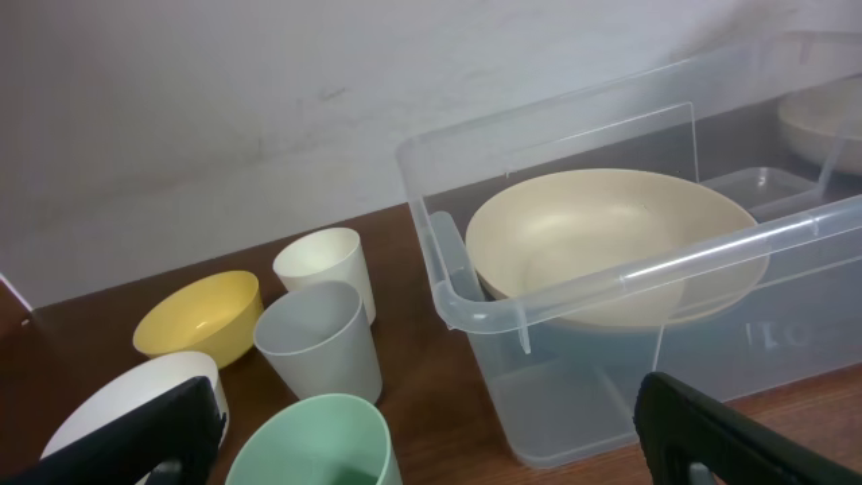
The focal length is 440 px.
The teal cup at (x=321, y=445): offset from the fingertips, in the hand frame, in cm? Return JSON. Positive means right and down and forward.
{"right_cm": -5.9, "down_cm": 12.7, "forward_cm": 9.1}
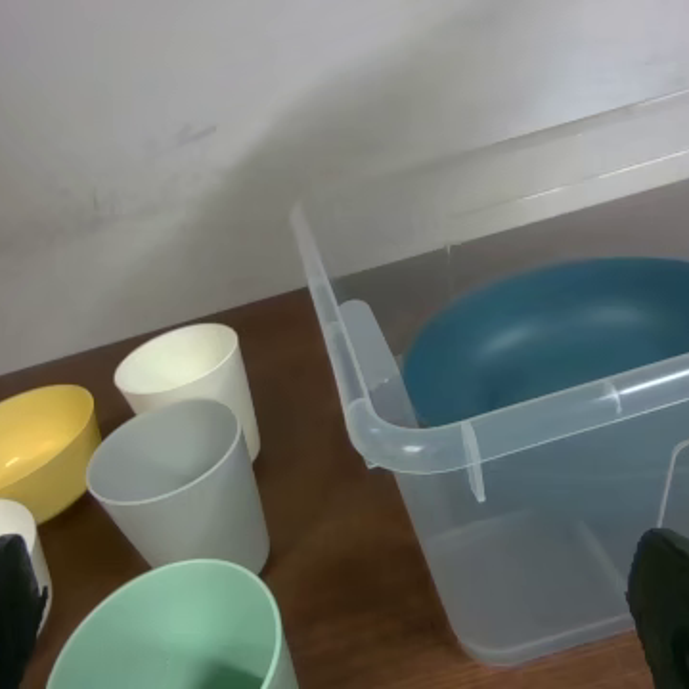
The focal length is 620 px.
The teal cup at (x=182, y=632): offset from the fingertips, in the hand frame, in cm? Return JSON. Positive means right and down and forward.
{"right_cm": -5.9, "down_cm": 12.7, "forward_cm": 9.1}
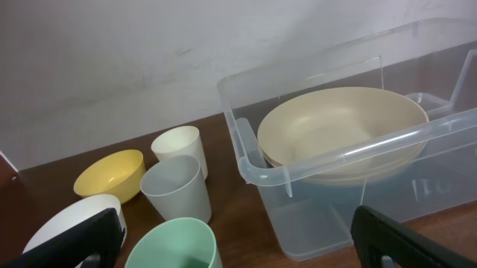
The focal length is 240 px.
The teal cup at (x=177, y=246): offset from the fingertips, in the hand frame, in cm? Return JSON. Use signs: + is right and down and forward.
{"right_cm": -5.9, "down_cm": 12.7, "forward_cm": 9.1}
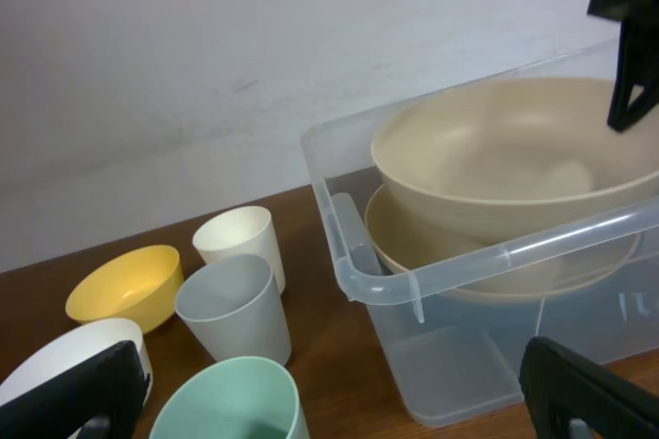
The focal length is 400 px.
The teal cup at (x=236, y=403): offset from the fingertips, in the hand frame, in cm? Return JSON. Count right and down and forward as positive.
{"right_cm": -5.9, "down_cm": 12.8, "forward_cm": 9.1}
